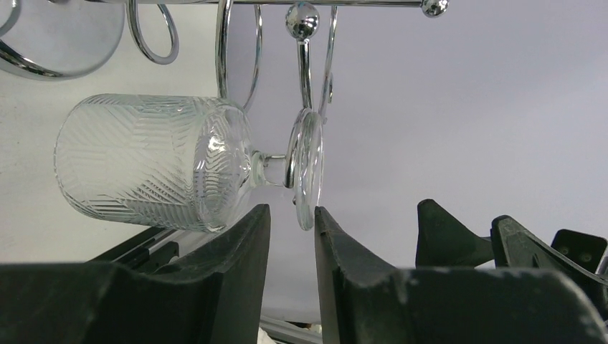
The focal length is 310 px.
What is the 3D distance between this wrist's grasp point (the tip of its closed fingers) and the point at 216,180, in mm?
38

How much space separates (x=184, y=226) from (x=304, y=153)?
0.219 feet

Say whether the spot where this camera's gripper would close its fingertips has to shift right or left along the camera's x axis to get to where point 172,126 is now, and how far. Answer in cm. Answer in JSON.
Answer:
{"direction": "left", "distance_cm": 4.9}

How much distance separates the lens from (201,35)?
46.1cm

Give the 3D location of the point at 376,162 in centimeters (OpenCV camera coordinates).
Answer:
(13.8, -2.5, 58.1)

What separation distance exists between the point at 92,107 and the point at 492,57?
55.6cm

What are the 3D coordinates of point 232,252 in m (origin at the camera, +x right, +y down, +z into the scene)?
(-0.019, 0.021, 0.087)

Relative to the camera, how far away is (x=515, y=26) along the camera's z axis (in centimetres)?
47.2

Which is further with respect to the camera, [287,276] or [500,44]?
[287,276]

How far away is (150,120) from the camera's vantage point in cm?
13.1

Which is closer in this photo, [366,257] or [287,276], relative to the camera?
[366,257]

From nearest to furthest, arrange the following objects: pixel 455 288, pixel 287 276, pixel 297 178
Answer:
pixel 455 288, pixel 297 178, pixel 287 276

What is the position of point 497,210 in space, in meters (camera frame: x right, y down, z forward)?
(0.364, 0.064, 0.574)

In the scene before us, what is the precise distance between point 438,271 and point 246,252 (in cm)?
6.4

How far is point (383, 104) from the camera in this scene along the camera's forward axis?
1.797 feet

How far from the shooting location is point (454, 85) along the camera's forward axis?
515 millimetres

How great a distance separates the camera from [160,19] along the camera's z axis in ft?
1.246

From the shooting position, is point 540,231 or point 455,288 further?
point 540,231

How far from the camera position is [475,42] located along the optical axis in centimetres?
48.9

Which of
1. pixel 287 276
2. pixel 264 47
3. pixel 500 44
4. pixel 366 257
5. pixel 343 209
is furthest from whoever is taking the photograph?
pixel 287 276

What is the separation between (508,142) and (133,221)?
591mm

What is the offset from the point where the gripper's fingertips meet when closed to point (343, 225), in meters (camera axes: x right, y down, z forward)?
(0.090, 0.084, 0.484)

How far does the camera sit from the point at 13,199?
0.258 meters

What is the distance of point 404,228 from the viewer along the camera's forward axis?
2.012 feet

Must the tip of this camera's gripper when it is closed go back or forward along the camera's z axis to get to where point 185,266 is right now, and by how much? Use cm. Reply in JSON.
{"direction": "back", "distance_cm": 7.5}

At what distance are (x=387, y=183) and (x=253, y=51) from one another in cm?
35.4
